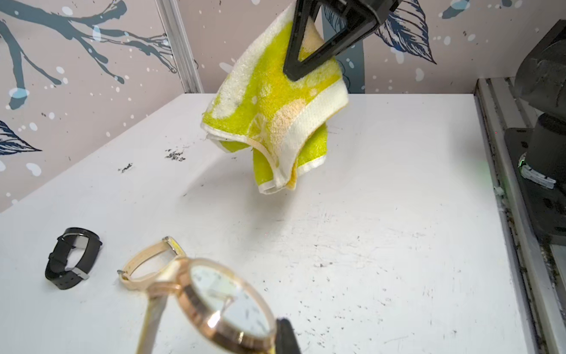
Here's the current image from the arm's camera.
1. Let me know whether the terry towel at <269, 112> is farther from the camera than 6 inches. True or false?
True.
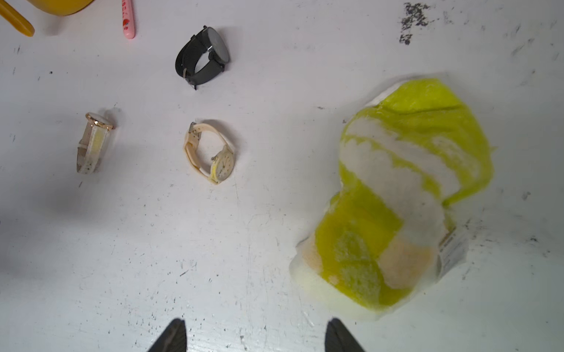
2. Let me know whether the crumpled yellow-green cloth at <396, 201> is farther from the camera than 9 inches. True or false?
False.
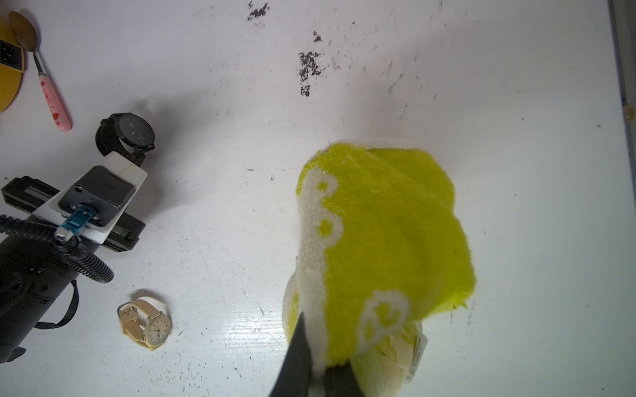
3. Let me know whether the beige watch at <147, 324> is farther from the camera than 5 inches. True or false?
True.
